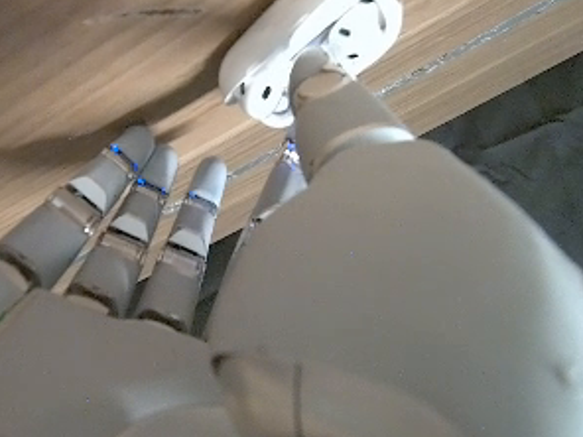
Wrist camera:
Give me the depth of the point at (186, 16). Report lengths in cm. 10.3cm.
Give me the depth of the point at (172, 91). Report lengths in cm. 12.7cm.
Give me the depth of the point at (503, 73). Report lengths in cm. 33.5cm.
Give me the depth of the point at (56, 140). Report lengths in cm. 11.7cm.
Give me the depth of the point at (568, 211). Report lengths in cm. 52.0cm.
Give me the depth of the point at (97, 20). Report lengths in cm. 8.8cm.
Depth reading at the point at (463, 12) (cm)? 19.6cm.
